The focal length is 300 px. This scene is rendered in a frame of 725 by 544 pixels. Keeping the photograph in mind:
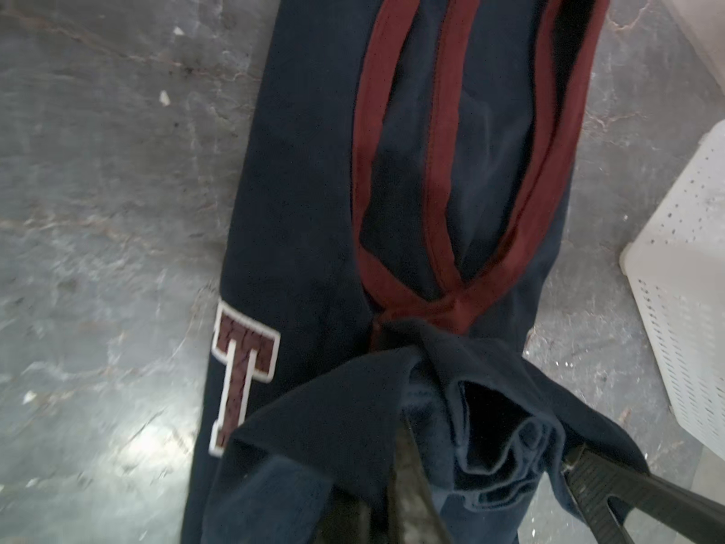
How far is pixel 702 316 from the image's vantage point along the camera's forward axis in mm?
218

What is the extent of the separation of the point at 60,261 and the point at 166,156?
0.052 m

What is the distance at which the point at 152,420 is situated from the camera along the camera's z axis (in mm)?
140

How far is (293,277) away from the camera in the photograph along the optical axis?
135 millimetres

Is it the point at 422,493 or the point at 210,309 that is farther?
the point at 210,309

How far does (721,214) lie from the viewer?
8.30 inches

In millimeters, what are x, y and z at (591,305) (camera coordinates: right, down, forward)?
(202, 27, 256)

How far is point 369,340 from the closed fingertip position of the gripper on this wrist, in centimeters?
5.3

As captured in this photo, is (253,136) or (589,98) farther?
(589,98)

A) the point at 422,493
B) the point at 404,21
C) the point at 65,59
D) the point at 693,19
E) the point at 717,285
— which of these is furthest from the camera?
the point at 693,19

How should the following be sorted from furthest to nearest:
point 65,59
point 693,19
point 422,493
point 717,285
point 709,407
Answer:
point 709,407
point 693,19
point 717,285
point 65,59
point 422,493

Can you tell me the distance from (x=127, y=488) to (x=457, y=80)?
236 millimetres

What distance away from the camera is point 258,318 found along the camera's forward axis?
0.132m

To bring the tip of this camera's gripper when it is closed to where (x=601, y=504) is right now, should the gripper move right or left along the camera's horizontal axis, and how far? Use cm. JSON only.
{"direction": "right", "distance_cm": 8.9}

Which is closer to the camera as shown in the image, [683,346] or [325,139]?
[325,139]

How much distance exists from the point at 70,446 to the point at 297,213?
0.414ft

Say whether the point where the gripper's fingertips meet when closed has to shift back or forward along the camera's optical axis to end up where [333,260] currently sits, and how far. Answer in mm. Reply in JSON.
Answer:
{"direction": "forward", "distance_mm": 44}

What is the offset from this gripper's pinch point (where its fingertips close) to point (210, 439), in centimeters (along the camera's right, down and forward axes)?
(-7.2, 2.0, 4.5)

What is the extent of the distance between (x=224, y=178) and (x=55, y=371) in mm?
94

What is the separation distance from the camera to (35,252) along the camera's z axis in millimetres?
117

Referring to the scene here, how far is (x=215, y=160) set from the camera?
0.133m

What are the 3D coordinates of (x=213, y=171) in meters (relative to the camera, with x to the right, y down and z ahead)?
(-0.063, -0.040, 0.134)

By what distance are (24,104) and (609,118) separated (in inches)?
13.41

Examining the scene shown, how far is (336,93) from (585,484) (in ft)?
0.602

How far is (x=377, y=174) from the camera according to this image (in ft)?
0.489

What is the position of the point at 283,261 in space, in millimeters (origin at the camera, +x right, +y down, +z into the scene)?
(-33, -5, 133)

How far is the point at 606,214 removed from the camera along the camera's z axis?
24.5 cm
